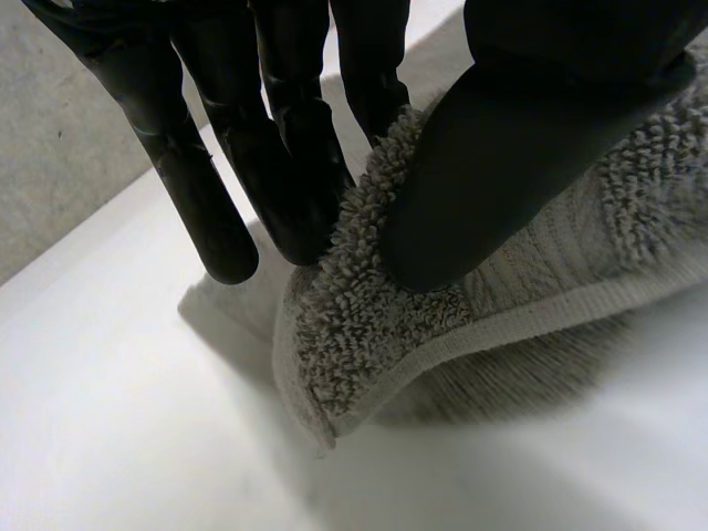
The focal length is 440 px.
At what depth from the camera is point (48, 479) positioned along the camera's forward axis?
0.23 metres

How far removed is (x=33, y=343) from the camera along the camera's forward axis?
364mm

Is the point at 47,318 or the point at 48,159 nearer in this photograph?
the point at 47,318

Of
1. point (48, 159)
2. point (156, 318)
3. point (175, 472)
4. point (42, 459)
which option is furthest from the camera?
point (48, 159)

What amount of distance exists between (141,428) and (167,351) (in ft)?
0.16

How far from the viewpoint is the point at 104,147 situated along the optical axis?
592mm

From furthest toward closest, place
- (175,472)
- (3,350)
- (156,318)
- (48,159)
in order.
(48,159)
(3,350)
(156,318)
(175,472)

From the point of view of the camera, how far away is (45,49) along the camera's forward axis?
1.731 ft

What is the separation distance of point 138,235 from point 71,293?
8.1 centimetres

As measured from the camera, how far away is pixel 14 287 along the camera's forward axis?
52.4 centimetres

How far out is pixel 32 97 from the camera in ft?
1.75

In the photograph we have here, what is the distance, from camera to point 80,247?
51.0 cm

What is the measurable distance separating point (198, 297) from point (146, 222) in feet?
0.70

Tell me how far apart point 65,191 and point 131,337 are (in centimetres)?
40.5

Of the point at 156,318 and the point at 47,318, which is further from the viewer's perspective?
the point at 47,318

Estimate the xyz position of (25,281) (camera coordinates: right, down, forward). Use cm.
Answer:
(-40.0, 1.5, 52.2)

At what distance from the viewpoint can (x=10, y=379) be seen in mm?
335

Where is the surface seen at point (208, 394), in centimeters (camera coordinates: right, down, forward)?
(-7.3, 6.2, 21.5)

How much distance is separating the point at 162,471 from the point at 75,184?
530 mm

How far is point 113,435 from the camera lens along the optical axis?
225 millimetres

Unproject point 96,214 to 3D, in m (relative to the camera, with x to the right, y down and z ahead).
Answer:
(-0.355, -0.076, 0.592)

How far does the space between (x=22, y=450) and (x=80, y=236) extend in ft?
1.20

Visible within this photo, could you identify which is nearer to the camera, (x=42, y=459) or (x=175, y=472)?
(x=175, y=472)
